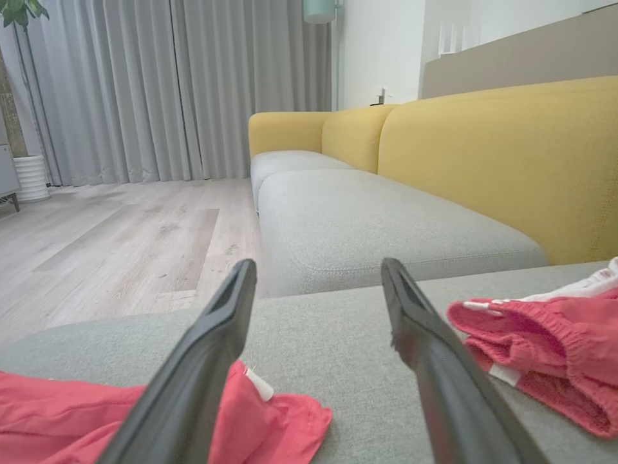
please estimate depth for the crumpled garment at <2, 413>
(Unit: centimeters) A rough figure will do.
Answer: 16
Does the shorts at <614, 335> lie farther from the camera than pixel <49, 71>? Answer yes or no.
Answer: no
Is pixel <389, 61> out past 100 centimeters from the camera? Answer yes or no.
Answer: yes
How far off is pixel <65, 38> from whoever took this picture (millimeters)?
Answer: 2910
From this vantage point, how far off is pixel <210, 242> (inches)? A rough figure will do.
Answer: 64
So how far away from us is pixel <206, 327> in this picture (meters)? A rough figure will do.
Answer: 0.07
